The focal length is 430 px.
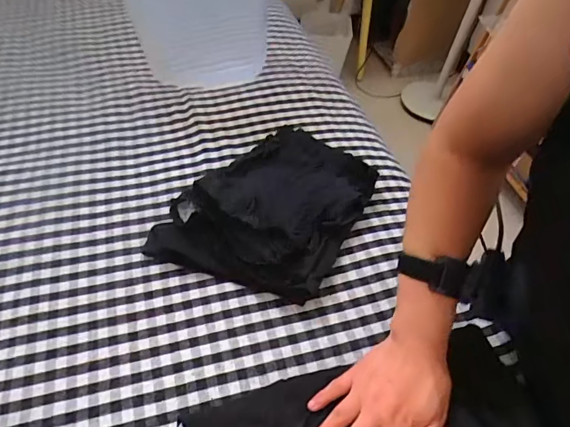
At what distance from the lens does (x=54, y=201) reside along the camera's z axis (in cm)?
61.5

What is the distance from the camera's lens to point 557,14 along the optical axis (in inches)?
11.99

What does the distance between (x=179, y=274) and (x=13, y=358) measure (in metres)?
0.203

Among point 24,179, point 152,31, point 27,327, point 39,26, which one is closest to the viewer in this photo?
point 27,327

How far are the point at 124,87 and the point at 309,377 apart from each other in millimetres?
643

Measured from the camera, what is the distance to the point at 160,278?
544 mm

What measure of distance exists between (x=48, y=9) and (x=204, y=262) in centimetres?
77.5

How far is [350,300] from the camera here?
543 millimetres

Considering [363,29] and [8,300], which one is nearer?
[8,300]

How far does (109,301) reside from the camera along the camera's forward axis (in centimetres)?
51.8

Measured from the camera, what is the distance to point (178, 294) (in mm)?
530

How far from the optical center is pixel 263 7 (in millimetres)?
838

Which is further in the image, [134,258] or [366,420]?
[134,258]

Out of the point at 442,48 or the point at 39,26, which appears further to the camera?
the point at 442,48

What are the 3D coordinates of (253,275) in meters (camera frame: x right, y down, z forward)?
(-0.041, 0.078, 0.547)

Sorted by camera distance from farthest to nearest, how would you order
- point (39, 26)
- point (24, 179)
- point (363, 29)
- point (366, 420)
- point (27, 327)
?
1. point (363, 29)
2. point (39, 26)
3. point (24, 179)
4. point (27, 327)
5. point (366, 420)

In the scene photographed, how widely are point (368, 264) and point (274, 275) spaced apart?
0.410 feet

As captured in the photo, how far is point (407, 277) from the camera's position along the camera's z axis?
433mm

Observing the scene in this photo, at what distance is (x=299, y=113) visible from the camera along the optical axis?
792mm

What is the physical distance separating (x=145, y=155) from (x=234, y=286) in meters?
0.301

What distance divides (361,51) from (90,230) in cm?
203.6

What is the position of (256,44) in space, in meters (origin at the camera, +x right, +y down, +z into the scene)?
(-0.062, -0.365, 0.932)

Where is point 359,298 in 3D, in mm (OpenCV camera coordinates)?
(93, 106, 545)
